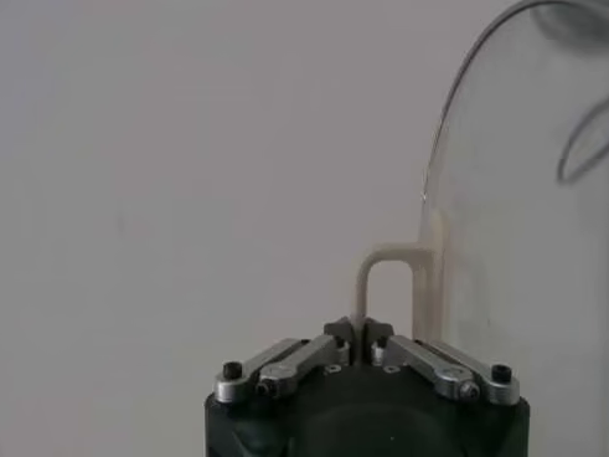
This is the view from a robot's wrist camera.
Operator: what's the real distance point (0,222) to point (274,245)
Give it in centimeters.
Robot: It's about 33.8 cm.
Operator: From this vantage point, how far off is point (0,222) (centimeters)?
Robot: Around 52.5 cm.
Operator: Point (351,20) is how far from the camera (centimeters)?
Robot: That's 48.1 cm.
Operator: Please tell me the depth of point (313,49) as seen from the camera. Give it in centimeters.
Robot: 48.5 cm.
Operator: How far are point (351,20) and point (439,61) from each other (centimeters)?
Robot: It comes to 11.6 cm.
